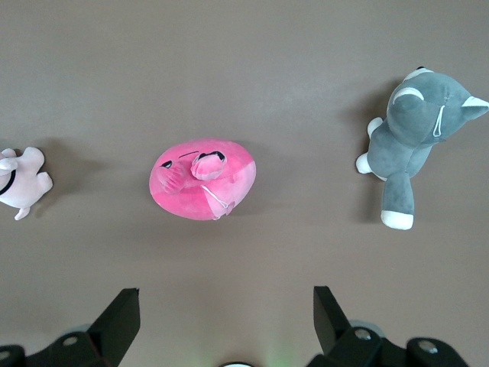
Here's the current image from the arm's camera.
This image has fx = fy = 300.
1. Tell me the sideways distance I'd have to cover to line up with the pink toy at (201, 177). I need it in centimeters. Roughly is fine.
5 centimetres left
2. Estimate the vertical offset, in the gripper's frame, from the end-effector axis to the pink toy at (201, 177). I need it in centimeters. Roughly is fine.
4 centimetres up
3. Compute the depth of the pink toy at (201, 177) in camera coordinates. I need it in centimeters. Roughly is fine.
approximately 42 centimetres
